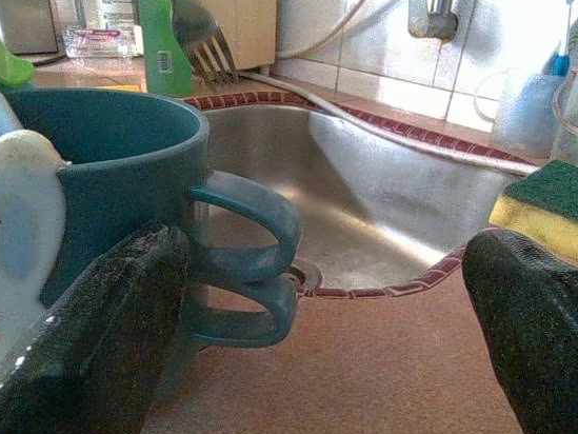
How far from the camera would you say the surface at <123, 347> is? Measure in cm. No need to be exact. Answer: 7 centimeters
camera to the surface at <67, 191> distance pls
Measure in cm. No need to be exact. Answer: 8 centimeters
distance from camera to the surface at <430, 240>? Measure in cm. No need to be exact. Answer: 48 centimeters
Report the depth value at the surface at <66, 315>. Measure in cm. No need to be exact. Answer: 6 centimeters
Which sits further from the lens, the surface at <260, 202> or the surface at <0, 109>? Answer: the surface at <0, 109>
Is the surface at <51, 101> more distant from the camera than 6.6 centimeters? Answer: yes
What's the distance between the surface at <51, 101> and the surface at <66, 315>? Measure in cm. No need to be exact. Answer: 11 centimeters
